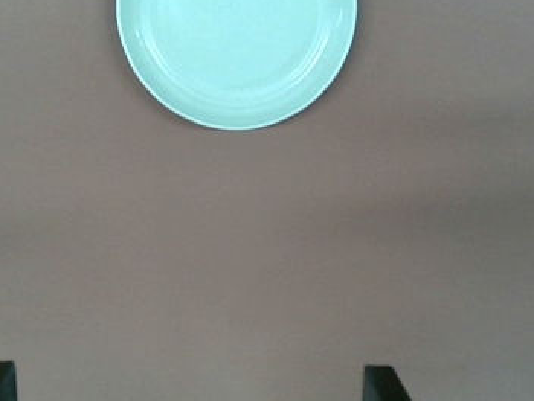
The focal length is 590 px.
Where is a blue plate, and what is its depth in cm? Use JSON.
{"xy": [235, 2], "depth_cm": 50.3}
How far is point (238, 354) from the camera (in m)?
0.607
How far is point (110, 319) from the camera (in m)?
0.597
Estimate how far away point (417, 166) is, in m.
0.546
